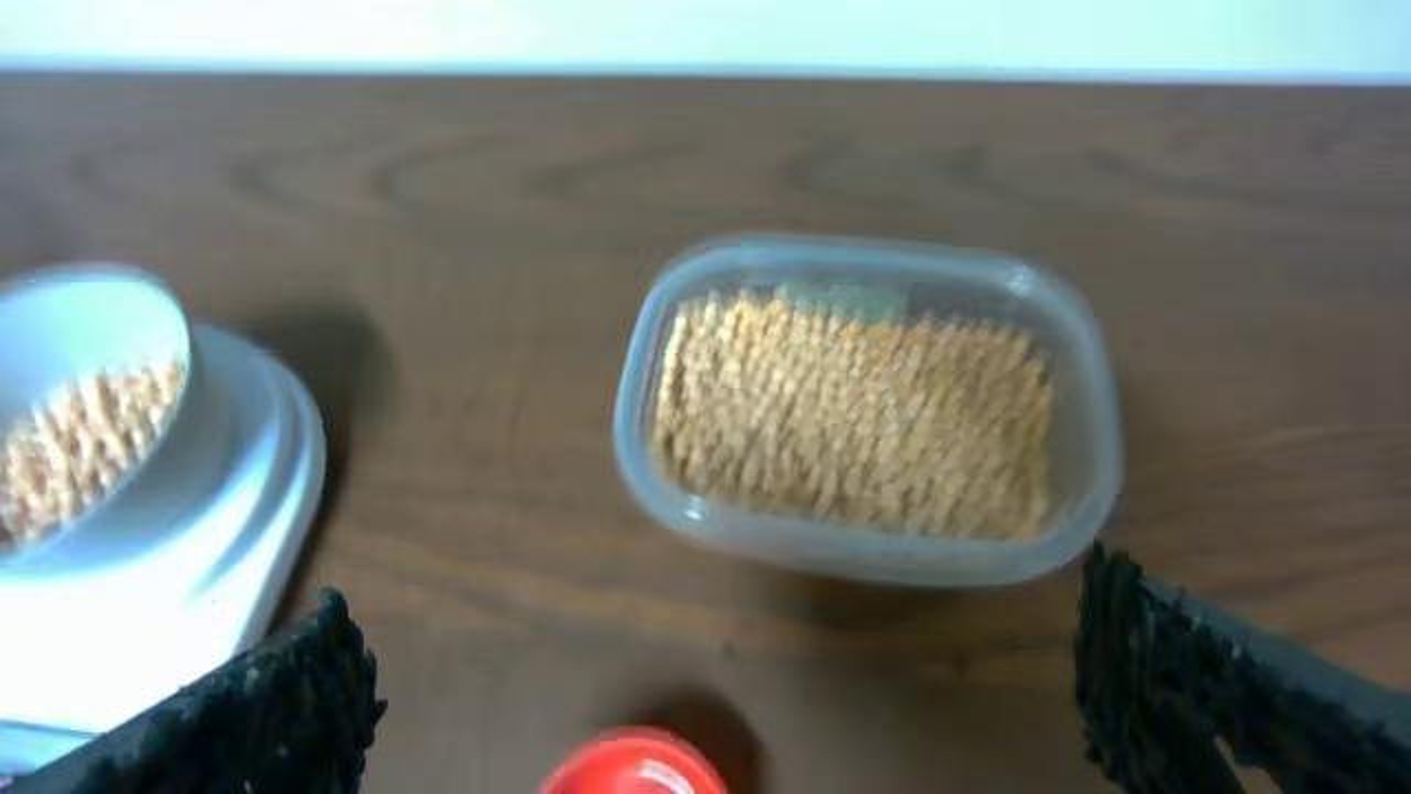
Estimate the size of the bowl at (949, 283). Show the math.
Real span ≈ 16.2 cm
Edges: (617, 394), (1119, 427)
Span in the image = √((1119 - 617)² + (427 - 394)²) = 503 px
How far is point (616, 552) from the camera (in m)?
0.288
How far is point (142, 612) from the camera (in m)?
0.256
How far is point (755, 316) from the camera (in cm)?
27.5
